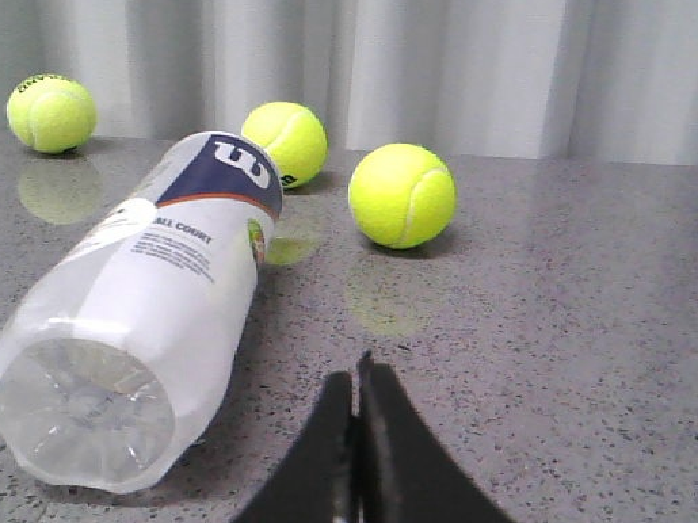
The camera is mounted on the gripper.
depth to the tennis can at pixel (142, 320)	0.205 m.
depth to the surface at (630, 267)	0.421 m.
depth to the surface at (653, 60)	0.632 m.
